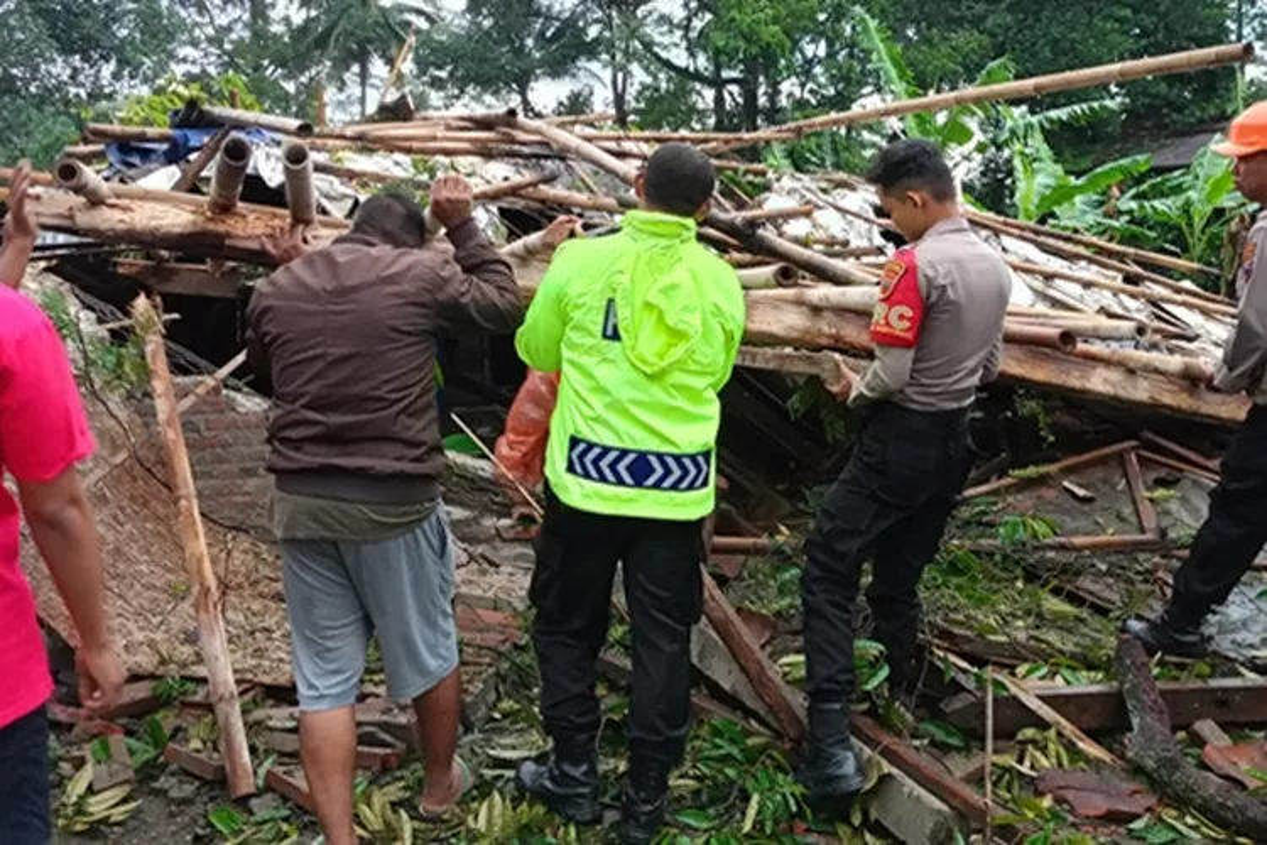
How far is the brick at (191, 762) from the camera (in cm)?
382.0
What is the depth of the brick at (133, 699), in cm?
420.3
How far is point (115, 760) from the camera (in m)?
3.816
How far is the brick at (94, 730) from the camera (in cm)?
407.8
